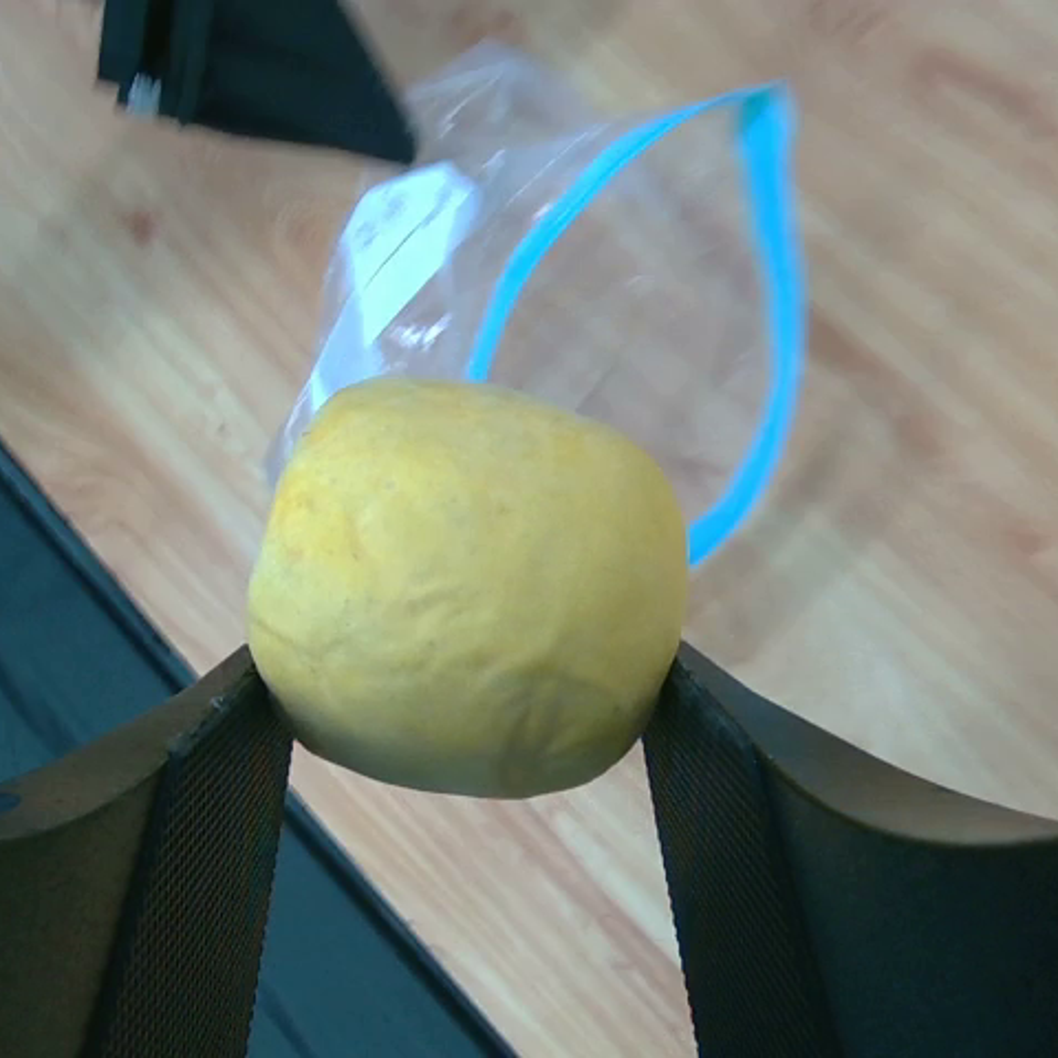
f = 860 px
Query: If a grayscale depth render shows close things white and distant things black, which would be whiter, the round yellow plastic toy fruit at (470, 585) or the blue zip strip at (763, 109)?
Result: the round yellow plastic toy fruit
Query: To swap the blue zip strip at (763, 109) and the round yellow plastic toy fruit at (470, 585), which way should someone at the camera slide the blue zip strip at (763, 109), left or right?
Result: left
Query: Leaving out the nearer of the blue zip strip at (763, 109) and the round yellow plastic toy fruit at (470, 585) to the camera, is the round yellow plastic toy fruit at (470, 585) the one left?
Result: no
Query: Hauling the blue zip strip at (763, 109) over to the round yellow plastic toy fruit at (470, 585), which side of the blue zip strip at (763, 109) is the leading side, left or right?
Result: left
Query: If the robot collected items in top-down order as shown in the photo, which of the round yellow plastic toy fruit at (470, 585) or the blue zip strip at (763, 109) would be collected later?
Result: the round yellow plastic toy fruit
